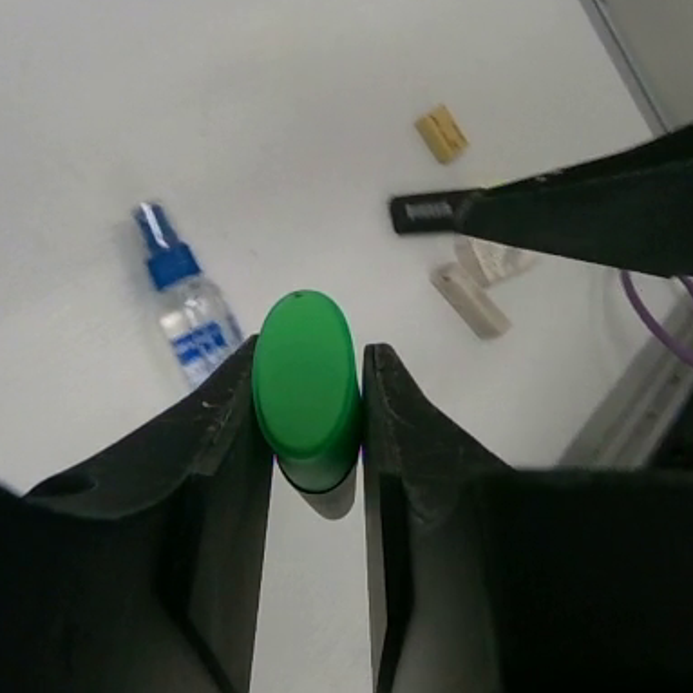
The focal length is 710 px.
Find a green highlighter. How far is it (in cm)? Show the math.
Location: (304, 379)
Endpoints: (256, 410), (359, 400)
Apparent size = sqrt((359 - 256)^2 + (410 - 400)^2) = 103 px
Physical size ≈ 1.5 cm
Distance from the camera = focal length * physical size / apparent size = 710 * 1.5 / 103 = 10.3 cm
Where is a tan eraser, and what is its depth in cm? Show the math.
Location: (446, 140)
Endpoints: (428, 112), (456, 156)
Apparent size = sqrt((456 - 428)^2 + (156 - 112)^2) = 52 px
Physical size ≈ 3.3 cm
Distance from the camera = focal length * physical size / apparent size = 710 * 3.3 / 52 = 45.1 cm
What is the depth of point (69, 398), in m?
0.305
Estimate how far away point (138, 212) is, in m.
0.323
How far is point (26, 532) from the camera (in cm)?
4.4
